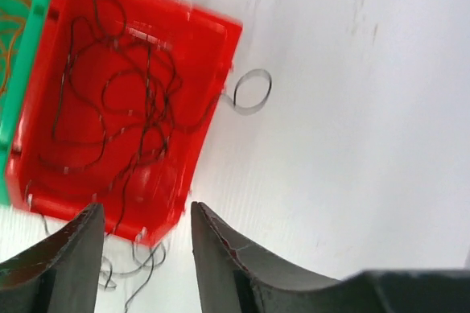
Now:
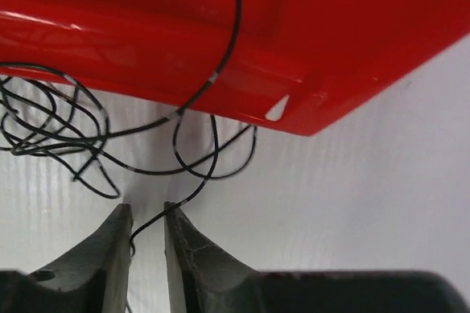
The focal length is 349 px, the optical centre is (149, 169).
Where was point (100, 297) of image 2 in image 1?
on the gripper
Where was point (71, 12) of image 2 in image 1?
[68, 206]
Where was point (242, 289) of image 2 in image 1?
on the gripper
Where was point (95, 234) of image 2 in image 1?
on the gripper
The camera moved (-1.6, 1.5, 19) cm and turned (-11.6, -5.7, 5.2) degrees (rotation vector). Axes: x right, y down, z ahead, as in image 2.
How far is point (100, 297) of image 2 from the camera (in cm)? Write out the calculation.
Match in image 1: it moves with the camera, so can't triangulate
Depth by eye ≈ 5.6 cm
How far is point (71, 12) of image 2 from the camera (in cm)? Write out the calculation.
Match in image 1: (68, 206)
Lens distortion: small
Without the rotation = (68, 206) rotated by (11.6, 5.7, -5.2) degrees = (105, 141)
Shift in y = 141 − 12 = 129 px
Pixels from centre = 141 − 169 = -28 px
Depth = (focal length × move down − pixels from centre × move ahead) / shift = (349 × 1.5 − (-28) × 19) / 129 = (523.5 − (-532)) / 129 = 1055.5 / 129 = 8.2 cm
